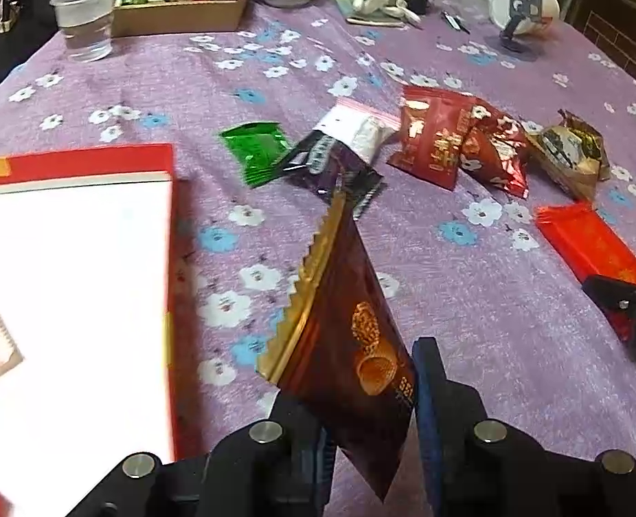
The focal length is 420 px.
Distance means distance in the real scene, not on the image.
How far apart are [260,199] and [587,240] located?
0.722ft

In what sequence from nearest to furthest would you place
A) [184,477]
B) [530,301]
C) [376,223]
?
[184,477]
[530,301]
[376,223]

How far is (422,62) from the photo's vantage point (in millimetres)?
412

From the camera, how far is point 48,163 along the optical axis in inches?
9.12

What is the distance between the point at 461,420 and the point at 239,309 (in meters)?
0.147

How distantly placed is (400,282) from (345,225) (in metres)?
0.149

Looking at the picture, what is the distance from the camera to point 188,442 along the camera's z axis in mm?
161

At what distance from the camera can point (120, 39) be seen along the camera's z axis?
41.4 centimetres

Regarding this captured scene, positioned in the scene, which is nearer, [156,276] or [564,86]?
[156,276]

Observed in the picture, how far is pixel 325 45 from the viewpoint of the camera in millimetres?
415

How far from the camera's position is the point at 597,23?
1.054m

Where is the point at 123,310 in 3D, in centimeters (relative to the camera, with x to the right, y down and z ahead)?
(-9.8, 2.6, 19.6)

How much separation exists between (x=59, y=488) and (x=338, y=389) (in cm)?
14.7

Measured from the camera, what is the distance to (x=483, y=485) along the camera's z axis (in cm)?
6.6

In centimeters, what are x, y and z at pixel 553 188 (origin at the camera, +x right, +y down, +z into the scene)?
(18.9, -5.6, 30.1)

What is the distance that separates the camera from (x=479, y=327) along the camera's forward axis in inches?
8.38

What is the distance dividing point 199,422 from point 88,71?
361 mm

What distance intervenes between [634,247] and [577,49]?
48.7cm

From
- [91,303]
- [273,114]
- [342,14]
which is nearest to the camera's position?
[91,303]

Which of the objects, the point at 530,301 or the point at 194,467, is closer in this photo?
the point at 194,467

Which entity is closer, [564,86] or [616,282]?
[616,282]

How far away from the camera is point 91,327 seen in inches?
7.35

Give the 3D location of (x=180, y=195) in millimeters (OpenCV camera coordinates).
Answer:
(-87, -38, 256)
